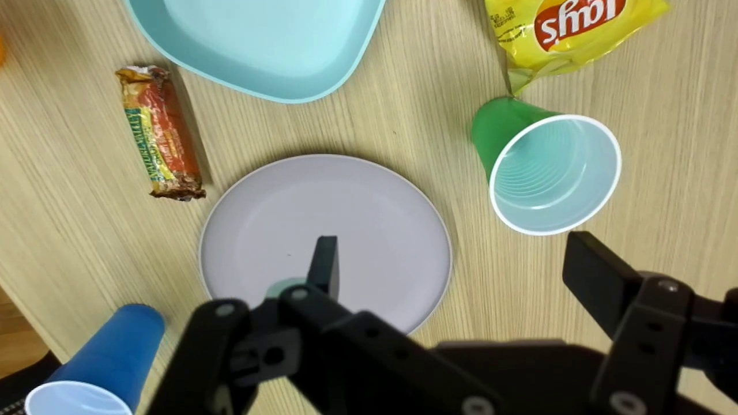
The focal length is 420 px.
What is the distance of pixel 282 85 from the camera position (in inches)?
14.36

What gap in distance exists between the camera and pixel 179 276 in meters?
0.462

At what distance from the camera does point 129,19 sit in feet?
1.120

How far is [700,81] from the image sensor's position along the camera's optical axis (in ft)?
1.275

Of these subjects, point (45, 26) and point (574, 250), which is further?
point (45, 26)

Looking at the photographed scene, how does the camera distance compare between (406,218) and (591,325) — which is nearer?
(406,218)

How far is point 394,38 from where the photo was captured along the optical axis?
0.357 metres

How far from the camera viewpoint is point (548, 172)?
14.37 inches

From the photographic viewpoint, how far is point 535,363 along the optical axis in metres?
0.090

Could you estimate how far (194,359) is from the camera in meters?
0.091

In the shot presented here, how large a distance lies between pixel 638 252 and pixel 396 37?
36.1 centimetres

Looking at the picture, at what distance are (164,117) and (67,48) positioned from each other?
9.5cm

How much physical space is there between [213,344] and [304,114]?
0.312 metres

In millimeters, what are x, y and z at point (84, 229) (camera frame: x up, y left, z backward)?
(-21, 292, -429)

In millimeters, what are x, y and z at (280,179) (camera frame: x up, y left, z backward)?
(28, 88, -407)

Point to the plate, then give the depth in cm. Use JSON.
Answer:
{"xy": [346, 212], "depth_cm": 43.1}

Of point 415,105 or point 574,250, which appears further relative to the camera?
point 415,105

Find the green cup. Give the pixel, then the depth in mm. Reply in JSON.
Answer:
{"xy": [545, 166], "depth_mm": 371}

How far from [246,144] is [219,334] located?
0.320 metres
